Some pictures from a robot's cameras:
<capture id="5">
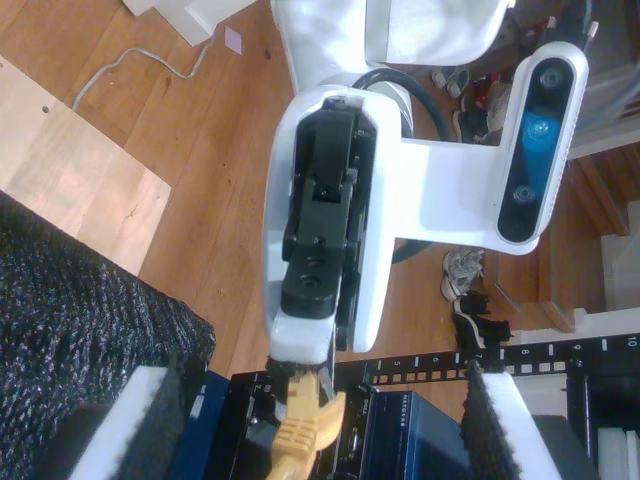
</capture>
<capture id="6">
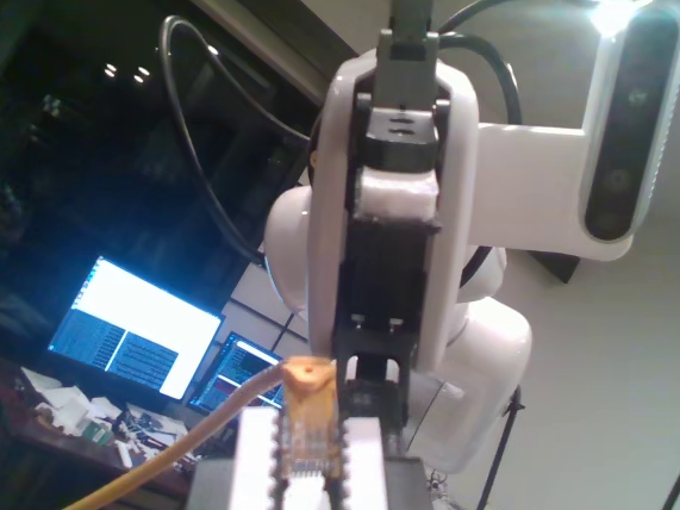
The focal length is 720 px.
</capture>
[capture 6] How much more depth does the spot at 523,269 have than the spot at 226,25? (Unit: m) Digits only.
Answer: 0.73
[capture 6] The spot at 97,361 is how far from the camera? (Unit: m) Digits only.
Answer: 2.60
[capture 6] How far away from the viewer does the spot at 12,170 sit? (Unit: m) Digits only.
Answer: 3.01
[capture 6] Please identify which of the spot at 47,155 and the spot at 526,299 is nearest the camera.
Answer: spot at 47,155
